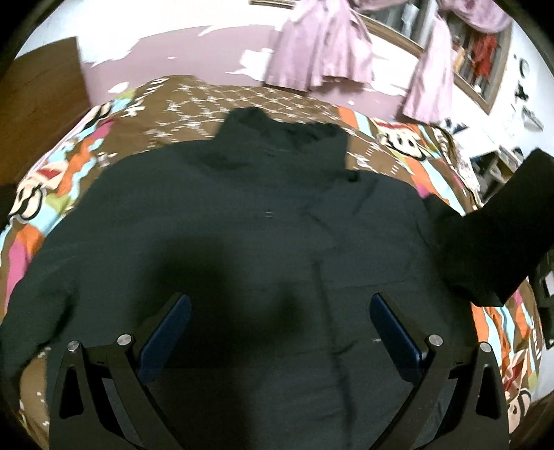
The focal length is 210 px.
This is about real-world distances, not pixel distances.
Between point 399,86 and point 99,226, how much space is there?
1298 millimetres

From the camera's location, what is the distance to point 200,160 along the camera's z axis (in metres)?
0.266

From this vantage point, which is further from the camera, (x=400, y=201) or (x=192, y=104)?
(x=192, y=104)

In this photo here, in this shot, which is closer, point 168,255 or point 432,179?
point 168,255

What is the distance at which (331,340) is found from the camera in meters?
0.176

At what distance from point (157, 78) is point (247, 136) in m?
0.898

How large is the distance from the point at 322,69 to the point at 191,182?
811mm

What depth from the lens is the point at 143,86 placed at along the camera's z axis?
53.4cm

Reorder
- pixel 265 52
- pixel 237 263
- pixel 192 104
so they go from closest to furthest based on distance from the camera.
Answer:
pixel 237 263, pixel 192 104, pixel 265 52

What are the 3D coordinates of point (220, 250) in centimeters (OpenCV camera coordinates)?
(-5.6, 1.7, 20.0)

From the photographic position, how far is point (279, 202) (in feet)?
0.894

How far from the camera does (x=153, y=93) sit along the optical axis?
495mm

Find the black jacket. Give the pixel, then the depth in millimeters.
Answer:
(225,235), 212 millimeters

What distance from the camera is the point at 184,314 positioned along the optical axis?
3.89 inches

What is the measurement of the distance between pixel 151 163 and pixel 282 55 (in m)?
0.818

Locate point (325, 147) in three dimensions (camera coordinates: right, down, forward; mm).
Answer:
(71, -127, 297)

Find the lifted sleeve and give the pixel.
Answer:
[492,228]

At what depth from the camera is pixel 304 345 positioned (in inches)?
6.58

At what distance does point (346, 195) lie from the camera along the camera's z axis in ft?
0.973
